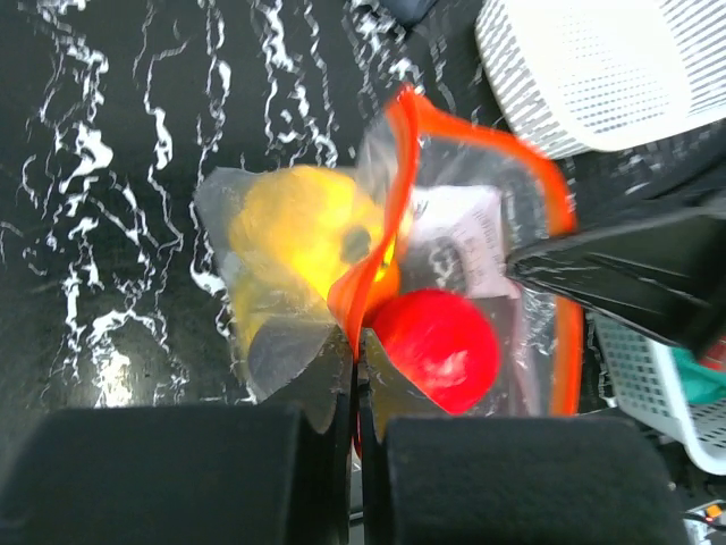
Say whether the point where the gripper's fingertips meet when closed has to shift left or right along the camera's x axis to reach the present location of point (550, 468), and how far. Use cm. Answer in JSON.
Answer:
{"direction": "right", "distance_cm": 1.6}

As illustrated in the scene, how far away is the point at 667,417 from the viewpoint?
1.288ft

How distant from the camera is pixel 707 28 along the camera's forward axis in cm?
55.8

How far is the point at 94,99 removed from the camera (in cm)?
35.7

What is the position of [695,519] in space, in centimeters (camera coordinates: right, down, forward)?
(37.1, 27.2, 49.1)

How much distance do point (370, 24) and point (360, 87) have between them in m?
0.076

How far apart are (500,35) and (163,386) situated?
1.465ft

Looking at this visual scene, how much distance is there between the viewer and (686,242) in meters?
0.170

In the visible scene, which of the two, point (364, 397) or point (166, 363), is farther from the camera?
point (166, 363)

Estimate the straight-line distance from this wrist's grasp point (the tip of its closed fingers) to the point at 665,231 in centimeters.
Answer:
12.6

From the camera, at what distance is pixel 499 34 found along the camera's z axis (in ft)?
1.437

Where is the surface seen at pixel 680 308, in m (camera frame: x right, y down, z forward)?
(0.133, 0.013, 0.185)

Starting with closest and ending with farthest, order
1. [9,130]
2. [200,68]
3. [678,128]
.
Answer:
[9,130]
[200,68]
[678,128]

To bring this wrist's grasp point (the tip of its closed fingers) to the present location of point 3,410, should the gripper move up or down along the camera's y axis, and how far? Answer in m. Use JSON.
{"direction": "down", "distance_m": 0.075}

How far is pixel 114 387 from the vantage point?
0.331m

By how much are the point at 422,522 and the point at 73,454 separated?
0.026 m

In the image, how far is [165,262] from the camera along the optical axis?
35.6 centimetres

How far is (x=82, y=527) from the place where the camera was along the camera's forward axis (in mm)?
29

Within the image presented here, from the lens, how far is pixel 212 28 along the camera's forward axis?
399mm

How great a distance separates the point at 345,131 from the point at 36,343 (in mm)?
310

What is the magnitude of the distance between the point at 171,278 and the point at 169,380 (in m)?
0.081

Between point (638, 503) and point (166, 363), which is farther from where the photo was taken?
point (166, 363)

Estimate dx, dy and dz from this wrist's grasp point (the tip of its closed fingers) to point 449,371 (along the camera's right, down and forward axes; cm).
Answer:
(4.8, 3.2, 9.0)

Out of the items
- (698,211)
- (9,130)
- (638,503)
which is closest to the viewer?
(638,503)

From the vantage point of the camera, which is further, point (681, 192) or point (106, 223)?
point (106, 223)

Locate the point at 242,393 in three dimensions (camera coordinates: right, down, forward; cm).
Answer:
(-10.0, 9.5, 36.0)

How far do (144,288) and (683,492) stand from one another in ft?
1.954
